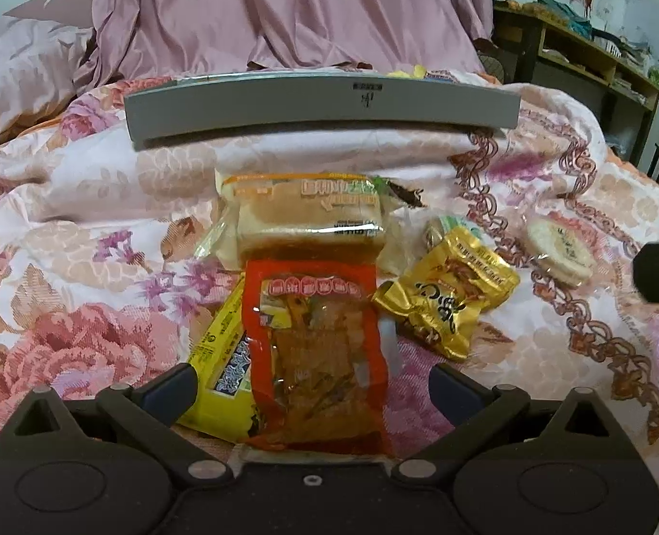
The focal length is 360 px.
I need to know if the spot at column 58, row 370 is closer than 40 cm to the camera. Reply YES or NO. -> YES
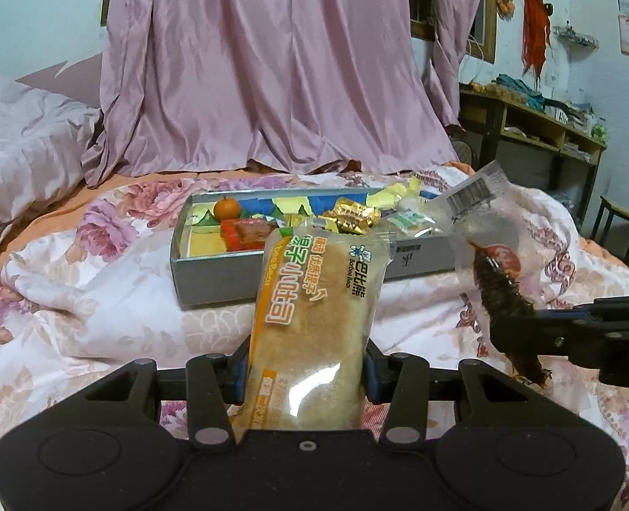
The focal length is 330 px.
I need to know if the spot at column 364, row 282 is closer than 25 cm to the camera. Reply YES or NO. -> YES
